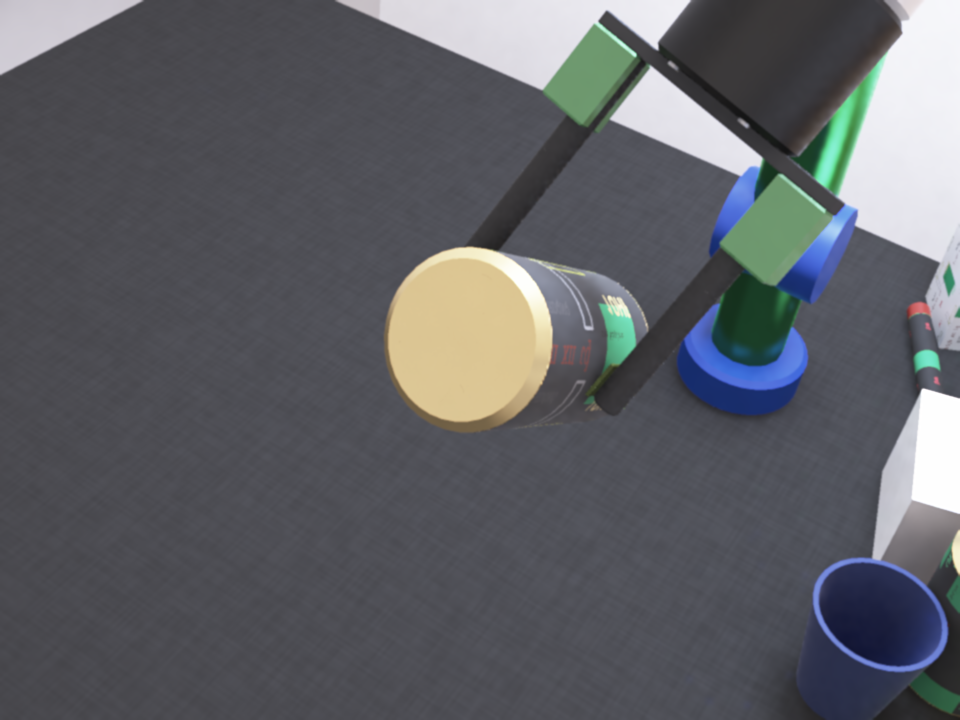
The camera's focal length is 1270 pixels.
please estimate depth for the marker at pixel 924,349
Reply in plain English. That's 98.9 centimetres.
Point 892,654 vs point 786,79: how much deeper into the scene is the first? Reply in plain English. Point 892,654 is 33.5 centimetres farther back.
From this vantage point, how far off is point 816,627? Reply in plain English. About 72.6 centimetres.
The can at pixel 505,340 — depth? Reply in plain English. Estimated at 44.3 centimetres.
